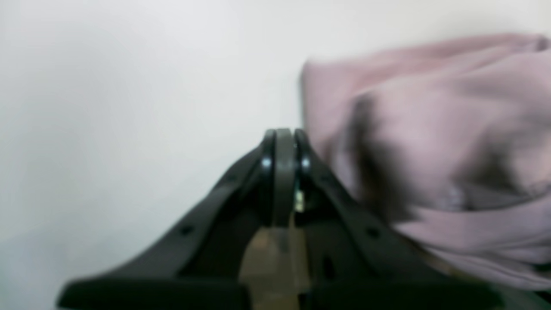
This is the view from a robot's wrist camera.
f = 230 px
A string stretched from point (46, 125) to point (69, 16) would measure 1.9 inches.
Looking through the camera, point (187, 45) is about 4.2 inches away.
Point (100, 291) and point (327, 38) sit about 5.1 inches from each other.
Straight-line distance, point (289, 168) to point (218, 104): 2.1 inches.
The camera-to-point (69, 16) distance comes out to 3.7 inches.
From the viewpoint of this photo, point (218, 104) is 4.7 inches away.
